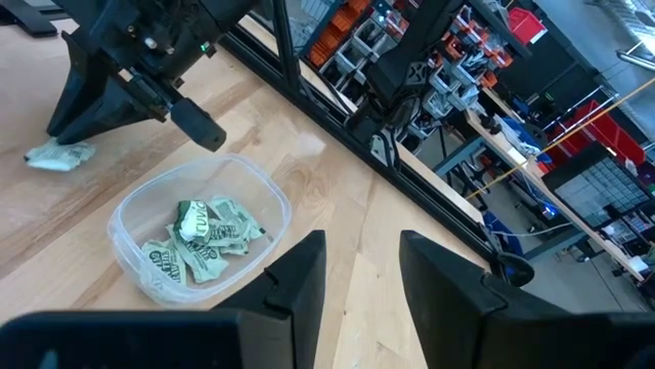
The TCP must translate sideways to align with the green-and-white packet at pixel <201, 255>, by 12 centimeters left.
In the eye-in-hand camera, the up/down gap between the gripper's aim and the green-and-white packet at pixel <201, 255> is 9 centimeters down.
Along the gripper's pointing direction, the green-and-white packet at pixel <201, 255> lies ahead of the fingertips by 14 centimeters.
